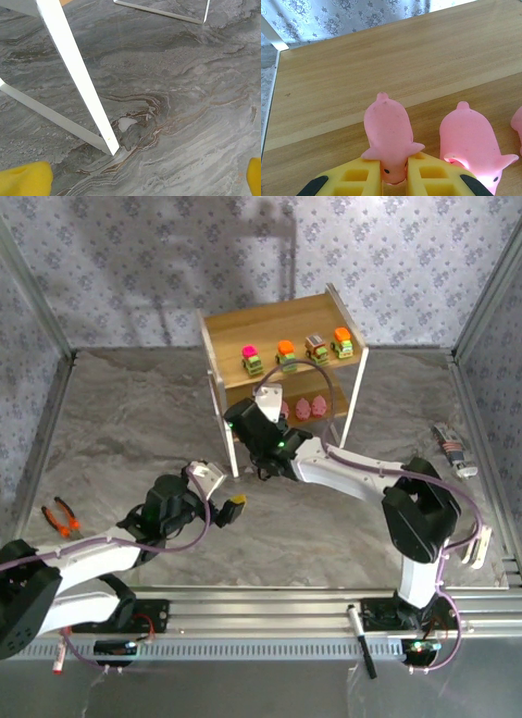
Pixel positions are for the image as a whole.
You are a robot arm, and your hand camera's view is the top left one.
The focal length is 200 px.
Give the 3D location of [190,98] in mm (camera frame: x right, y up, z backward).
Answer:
(76, 0, -243)

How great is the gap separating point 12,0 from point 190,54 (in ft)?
0.829

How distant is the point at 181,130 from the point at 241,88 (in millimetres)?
105

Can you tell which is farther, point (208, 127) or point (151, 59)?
point (151, 59)

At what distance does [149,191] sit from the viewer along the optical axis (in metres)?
0.179

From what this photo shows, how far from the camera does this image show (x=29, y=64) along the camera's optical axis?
0.320 meters

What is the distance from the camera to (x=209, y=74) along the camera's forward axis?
0.265 m

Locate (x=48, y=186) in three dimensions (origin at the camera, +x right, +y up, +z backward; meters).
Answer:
(-0.038, -0.041, -0.094)

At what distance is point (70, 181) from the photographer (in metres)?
0.194

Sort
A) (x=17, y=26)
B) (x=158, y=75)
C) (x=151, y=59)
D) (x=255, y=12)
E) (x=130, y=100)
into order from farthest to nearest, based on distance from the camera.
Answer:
(x=17, y=26) > (x=255, y=12) > (x=151, y=59) > (x=158, y=75) > (x=130, y=100)

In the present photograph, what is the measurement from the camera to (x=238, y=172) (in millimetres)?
179

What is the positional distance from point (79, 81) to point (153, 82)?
0.514ft

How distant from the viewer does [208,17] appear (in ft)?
1.182

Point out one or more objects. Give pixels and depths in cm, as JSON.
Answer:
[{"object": "white shelf leg", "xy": [67, 61], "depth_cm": 11.0}]

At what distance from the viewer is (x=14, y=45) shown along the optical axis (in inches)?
14.12

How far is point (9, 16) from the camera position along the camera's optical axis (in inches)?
17.10

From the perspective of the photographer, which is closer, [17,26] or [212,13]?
[212,13]

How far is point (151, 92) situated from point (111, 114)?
59 mm
